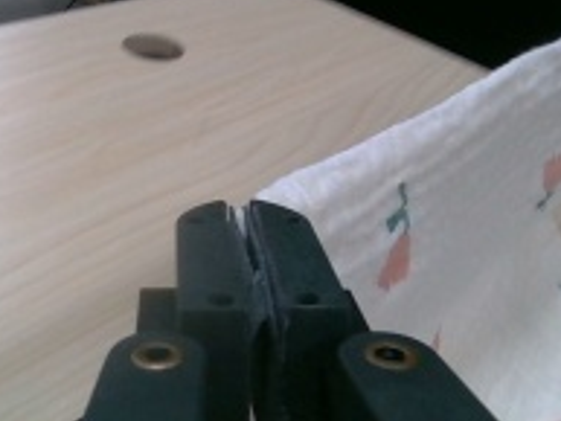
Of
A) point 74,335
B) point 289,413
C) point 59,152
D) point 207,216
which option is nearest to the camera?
point 289,413

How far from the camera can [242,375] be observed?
0.254 feet

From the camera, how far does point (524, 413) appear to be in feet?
0.938

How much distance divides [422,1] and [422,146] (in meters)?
0.898

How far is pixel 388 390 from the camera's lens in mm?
67

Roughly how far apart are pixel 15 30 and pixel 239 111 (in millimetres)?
187

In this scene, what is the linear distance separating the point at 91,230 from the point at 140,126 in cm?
10.8

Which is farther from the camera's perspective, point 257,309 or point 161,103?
point 161,103

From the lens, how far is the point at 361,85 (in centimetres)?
51.8

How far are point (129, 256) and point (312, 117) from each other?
204mm

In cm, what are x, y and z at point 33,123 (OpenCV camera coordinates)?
(-15.1, -5.4, 36.9)

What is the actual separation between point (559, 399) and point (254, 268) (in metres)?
0.254

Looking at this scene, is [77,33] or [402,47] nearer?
[77,33]

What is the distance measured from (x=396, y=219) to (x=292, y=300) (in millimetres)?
99

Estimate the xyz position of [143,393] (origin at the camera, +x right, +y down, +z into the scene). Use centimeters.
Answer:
(-1.4, 1.9, 6.3)

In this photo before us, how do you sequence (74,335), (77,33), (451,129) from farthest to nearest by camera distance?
(77,33) → (74,335) → (451,129)

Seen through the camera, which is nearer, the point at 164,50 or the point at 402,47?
the point at 164,50

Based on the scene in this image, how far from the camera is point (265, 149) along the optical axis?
16.06 inches

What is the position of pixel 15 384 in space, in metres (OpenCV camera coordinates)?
(-0.102, 0.068, 0.230)

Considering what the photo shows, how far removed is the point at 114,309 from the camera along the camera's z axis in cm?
27.2

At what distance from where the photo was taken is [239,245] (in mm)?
94

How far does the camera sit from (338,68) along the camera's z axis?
21.05 inches

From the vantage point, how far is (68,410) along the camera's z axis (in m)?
0.228
